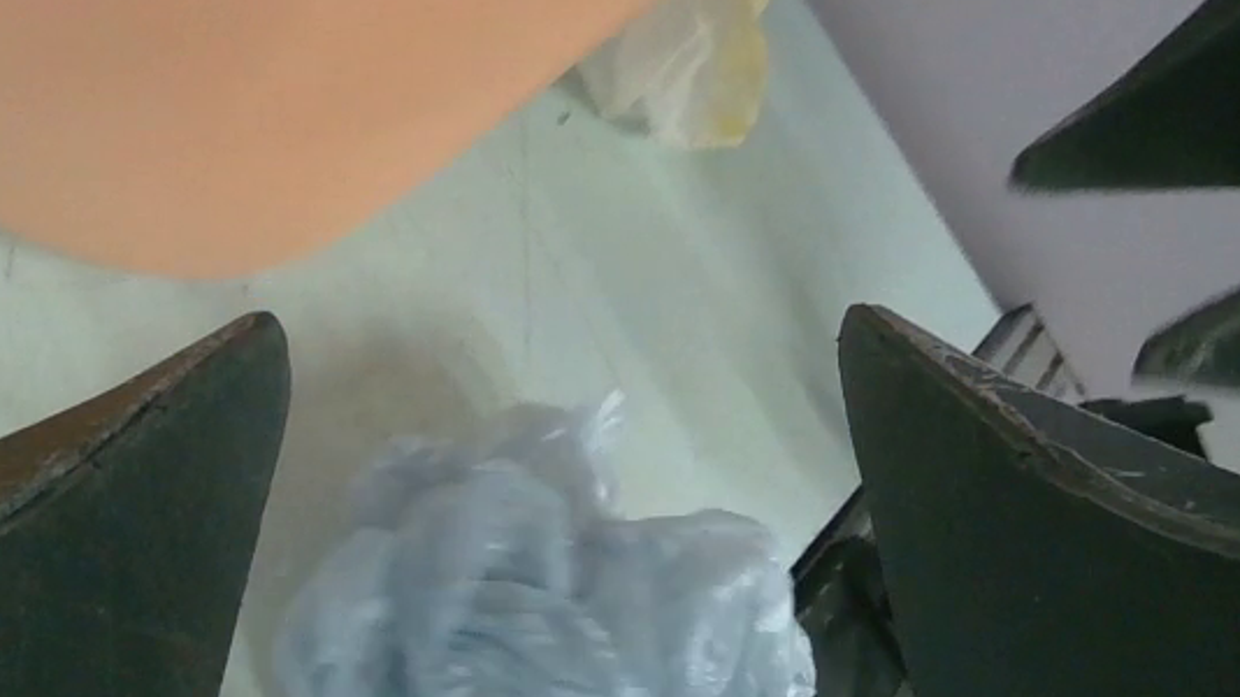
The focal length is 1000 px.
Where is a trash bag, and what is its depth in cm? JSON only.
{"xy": [518, 628], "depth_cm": 26.6}
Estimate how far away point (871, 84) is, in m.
0.821
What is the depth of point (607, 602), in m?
0.281
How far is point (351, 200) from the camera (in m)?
0.310
